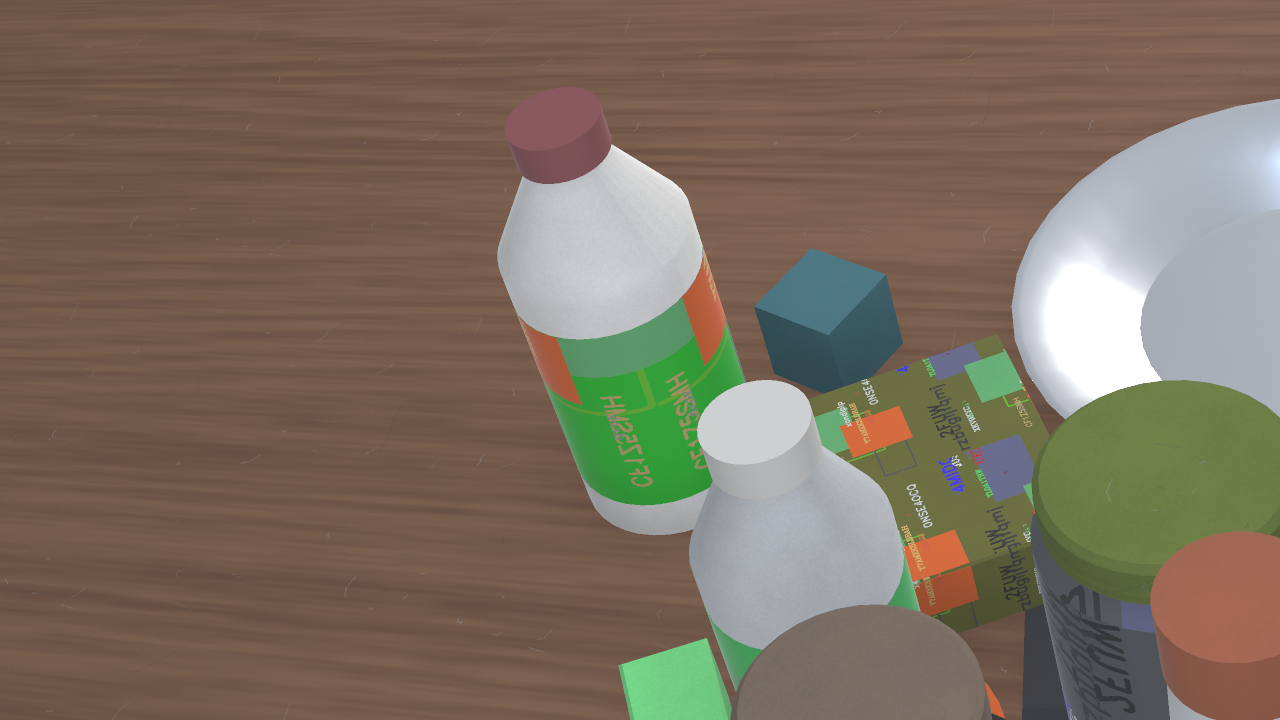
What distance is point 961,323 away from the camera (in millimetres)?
826

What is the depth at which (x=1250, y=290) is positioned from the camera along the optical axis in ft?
2.599

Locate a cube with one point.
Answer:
(828, 322)

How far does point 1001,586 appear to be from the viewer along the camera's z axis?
0.714 metres

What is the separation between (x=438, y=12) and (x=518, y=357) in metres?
0.243

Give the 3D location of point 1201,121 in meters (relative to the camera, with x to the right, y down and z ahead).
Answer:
(0.198, -0.084, 0.837)

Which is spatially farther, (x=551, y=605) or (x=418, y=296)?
(x=418, y=296)

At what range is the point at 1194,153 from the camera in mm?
832

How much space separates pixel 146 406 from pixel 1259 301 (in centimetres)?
41.5

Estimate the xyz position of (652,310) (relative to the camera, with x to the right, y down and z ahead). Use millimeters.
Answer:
(4, -15, 727)

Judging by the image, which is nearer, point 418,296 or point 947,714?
point 947,714

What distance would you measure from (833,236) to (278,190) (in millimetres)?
250

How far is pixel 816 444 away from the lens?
0.607m

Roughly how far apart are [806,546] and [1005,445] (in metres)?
0.145

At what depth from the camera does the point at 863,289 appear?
2.634 ft

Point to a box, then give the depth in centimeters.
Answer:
(950, 474), 73.3 centimeters

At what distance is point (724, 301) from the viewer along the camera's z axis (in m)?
0.867

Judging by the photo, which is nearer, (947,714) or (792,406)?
(947,714)

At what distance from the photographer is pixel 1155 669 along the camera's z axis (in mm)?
591
